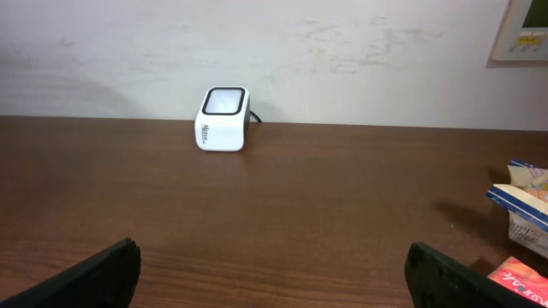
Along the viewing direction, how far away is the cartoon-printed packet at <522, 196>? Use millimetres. 274
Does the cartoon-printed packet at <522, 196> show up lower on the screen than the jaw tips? no
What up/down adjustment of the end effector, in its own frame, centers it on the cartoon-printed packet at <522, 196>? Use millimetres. down 82
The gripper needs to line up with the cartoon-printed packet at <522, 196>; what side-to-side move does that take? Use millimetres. right 249
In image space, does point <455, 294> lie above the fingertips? no
